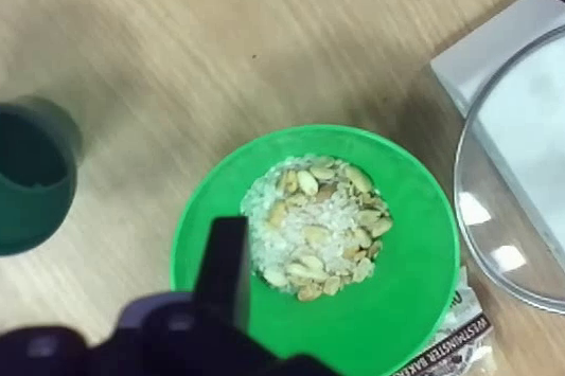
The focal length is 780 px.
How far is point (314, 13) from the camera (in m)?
0.459
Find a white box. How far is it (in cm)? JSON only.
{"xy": [500, 36], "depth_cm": 44.4}
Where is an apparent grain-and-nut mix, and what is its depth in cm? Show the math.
Position in the image: (318, 227)
Opposite edges: (283, 162), (346, 288)
Apparent size = √((346 - 283)² + (288 - 162)²) = 141 px
True size ≈ 9.3 cm
Distance = focal length × true size / apparent size = 780 × 9.3 / 141 = 51.4 cm
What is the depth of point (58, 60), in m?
0.445
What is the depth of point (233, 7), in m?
0.452
